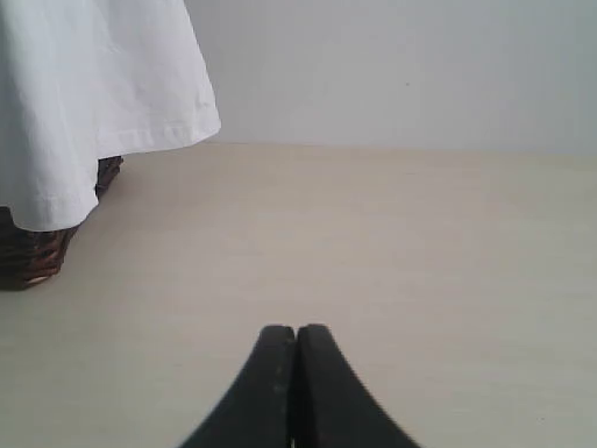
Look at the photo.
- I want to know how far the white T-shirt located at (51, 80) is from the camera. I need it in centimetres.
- 32.6 centimetres.
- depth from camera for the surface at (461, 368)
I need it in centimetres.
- 38.4 centimetres.
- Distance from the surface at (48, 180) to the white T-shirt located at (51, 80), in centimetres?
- 5.7 centimetres.
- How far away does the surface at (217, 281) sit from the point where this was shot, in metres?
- 0.453 metres.
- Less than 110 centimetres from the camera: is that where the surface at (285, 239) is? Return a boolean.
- True
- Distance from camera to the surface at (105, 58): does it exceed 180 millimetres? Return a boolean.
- True
